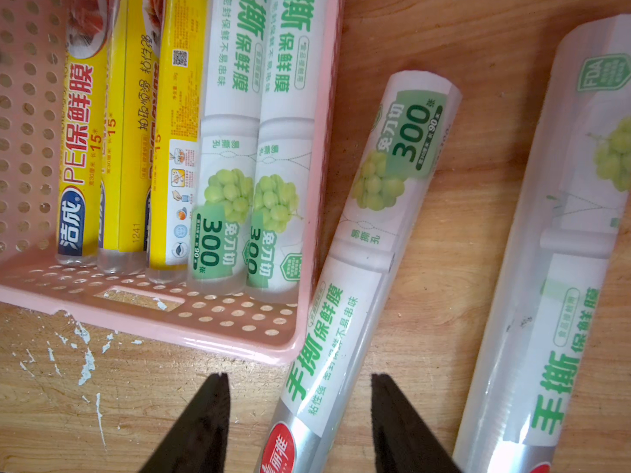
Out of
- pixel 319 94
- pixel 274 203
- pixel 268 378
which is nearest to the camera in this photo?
pixel 319 94

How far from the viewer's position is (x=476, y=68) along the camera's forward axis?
21.0cm

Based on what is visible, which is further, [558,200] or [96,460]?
[96,460]

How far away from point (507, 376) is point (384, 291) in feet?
0.28

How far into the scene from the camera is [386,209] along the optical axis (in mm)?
181

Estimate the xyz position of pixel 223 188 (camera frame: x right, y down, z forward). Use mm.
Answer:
(-65, -31, 201)

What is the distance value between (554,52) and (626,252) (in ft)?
0.44

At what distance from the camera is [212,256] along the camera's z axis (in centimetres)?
20.4

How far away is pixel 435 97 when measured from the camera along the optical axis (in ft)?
0.57

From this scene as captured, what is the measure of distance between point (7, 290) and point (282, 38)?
0.25m

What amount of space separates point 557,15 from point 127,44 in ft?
1.01

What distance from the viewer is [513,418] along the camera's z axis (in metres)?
0.18

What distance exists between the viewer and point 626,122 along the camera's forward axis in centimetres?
15.9

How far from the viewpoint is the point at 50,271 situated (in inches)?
9.23

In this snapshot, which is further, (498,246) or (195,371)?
(195,371)

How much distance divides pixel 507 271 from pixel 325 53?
0.17 meters

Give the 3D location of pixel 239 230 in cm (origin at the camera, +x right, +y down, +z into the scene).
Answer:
(-5.6, -0.4, 21.0)

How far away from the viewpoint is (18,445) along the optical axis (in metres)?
0.32

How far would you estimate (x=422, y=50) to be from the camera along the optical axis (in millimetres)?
216

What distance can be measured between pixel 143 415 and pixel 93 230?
17.4 cm

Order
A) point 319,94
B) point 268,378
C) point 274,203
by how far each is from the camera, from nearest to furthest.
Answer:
point 319,94 < point 274,203 < point 268,378

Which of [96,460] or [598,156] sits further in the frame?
[96,460]

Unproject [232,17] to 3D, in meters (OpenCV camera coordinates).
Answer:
(-0.056, -0.137, 0.190)
